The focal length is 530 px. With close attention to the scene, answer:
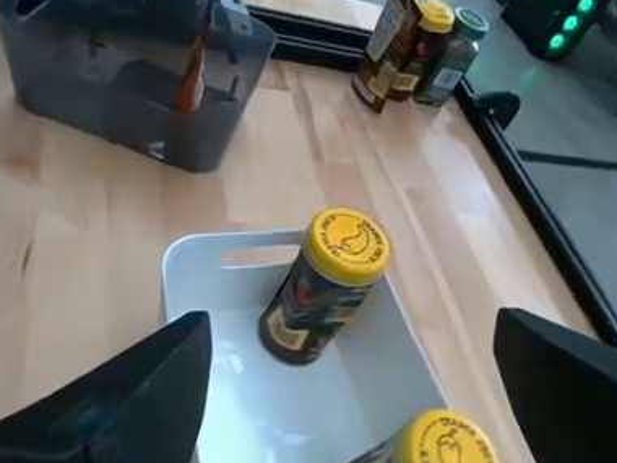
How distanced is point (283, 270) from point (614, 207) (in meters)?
2.532

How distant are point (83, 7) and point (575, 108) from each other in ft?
10.101

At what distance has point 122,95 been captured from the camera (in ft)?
1.313

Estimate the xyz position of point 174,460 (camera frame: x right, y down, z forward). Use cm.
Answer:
(-2.2, 3.8, 8.5)

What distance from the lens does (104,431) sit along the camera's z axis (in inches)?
2.40

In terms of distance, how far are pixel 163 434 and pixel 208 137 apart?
363 millimetres

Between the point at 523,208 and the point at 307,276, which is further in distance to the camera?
the point at 523,208

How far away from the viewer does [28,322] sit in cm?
31.7

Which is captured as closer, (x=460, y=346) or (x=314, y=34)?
(x=460, y=346)

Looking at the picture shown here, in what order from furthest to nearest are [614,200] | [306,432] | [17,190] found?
[614,200] → [17,190] → [306,432]

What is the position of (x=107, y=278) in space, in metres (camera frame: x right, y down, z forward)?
(-0.137, 0.032, 0.355)

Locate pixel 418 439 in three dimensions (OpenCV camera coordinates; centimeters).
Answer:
(4.8, 9.2, 23.0)

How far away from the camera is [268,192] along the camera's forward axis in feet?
1.524

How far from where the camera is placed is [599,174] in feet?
8.497

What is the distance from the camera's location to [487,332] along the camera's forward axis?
0.448 m

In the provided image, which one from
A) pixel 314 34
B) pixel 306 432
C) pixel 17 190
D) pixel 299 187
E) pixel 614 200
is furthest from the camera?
pixel 614 200

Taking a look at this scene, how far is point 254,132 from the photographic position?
511 mm

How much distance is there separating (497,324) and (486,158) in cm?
55.8

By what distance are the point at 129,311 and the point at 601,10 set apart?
11.890ft

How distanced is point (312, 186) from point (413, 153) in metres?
0.151

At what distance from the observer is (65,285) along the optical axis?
34.1cm

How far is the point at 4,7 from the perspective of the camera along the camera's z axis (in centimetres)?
38.1

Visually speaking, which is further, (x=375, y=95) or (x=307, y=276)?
(x=375, y=95)
